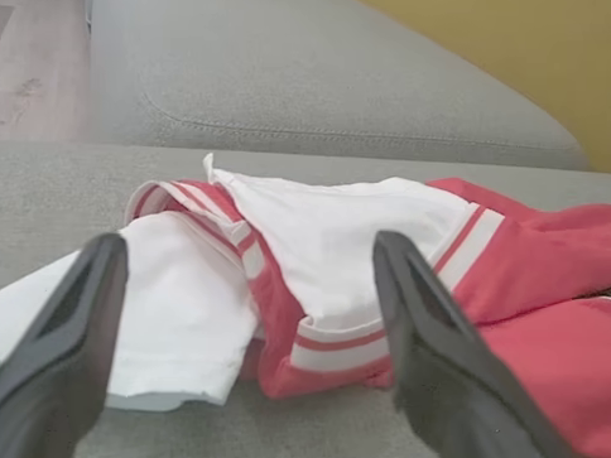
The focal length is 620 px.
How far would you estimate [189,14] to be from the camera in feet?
2.800

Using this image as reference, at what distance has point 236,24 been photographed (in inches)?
32.32

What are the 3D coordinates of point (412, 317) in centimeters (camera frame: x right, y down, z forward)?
(1.5, 1.2, 8.7)

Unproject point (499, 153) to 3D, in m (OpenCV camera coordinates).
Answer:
(0.217, -0.086, 0.712)

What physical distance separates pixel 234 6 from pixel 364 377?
31.29 inches

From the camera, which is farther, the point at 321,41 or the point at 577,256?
the point at 321,41

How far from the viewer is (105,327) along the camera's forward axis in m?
0.086

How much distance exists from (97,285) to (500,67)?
100.1 centimetres

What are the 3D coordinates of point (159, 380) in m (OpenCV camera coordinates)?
(-0.047, 0.049, 0.198)

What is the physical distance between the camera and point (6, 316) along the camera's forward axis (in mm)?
197

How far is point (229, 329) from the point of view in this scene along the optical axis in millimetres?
217

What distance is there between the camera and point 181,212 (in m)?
0.258

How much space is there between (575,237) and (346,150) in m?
0.340

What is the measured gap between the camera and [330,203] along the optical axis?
0.945 feet

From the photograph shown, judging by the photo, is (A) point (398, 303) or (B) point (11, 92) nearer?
(A) point (398, 303)

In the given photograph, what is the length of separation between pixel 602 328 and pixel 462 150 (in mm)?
430

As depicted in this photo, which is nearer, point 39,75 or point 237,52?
point 237,52

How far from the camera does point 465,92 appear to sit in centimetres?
77.4

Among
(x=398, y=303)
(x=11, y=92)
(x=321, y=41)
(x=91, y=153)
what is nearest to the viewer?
(x=398, y=303)

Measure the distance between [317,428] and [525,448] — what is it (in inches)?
6.39

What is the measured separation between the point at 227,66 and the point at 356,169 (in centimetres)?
29.6

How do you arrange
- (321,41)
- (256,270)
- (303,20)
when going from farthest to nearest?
1. (303,20)
2. (321,41)
3. (256,270)

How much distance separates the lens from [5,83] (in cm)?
143.8
